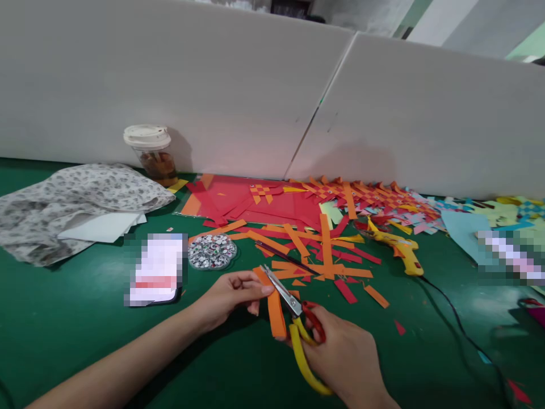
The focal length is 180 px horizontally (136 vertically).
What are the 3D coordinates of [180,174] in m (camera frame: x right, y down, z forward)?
(-0.289, -0.123, 0.523)

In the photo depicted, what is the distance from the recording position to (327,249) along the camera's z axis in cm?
41.4

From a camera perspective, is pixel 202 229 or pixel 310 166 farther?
pixel 310 166

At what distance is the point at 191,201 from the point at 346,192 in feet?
1.49

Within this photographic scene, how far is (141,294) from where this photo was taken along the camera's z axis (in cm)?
25.8

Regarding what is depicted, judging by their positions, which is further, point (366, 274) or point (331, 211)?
point (331, 211)

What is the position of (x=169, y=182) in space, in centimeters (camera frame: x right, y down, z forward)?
(-29.6, -8.5, 47.4)

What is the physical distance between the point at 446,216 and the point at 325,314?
58.2cm

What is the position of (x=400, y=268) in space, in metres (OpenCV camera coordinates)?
(0.277, 0.187, 0.423)

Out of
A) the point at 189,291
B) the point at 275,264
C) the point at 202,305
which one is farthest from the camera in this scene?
the point at 275,264

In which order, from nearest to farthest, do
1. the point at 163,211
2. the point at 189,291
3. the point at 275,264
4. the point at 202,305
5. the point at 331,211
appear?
the point at 202,305
the point at 189,291
the point at 275,264
the point at 163,211
the point at 331,211

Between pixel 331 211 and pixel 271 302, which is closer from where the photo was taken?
pixel 271 302

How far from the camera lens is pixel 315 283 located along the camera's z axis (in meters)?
0.35

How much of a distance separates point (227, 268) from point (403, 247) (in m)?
0.40

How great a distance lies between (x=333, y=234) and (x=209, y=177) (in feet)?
1.34

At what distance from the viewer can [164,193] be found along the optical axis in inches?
15.78

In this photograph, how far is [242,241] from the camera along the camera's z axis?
0.38 meters

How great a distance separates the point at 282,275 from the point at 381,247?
0.27 meters

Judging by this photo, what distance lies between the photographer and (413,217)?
57.4 cm

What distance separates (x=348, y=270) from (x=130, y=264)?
42.6 centimetres

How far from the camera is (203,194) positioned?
46.7cm

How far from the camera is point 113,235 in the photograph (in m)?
0.31

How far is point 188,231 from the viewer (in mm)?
375
